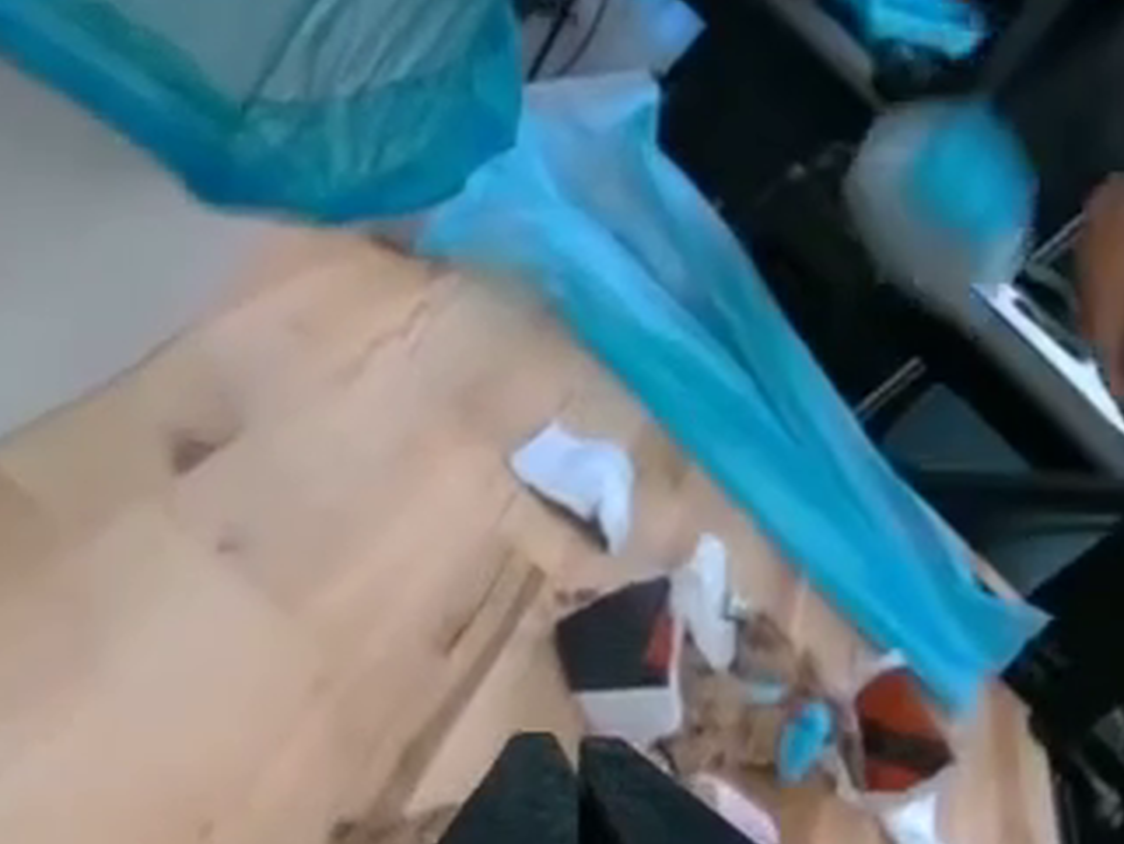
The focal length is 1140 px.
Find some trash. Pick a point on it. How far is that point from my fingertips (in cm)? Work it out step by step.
Where the fingertips would meet: at (580, 789), depth ≈ 11.0 cm
Trash: at (579, 471), depth ≈ 57.5 cm
Forward = object depth − fingertip depth = 57.5 − 11.0 = 46.5 cm
Right of the fingertips ≈ 4.3 cm
Down from the fingertips ≈ -8.0 cm
Straight-line distance = √(forward² + right² + down²) = √(46.5² + 4.3² + (-8.0)²) = 47.4 cm
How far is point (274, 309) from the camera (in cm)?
49.7
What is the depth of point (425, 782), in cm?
38.6
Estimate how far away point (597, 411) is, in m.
0.64
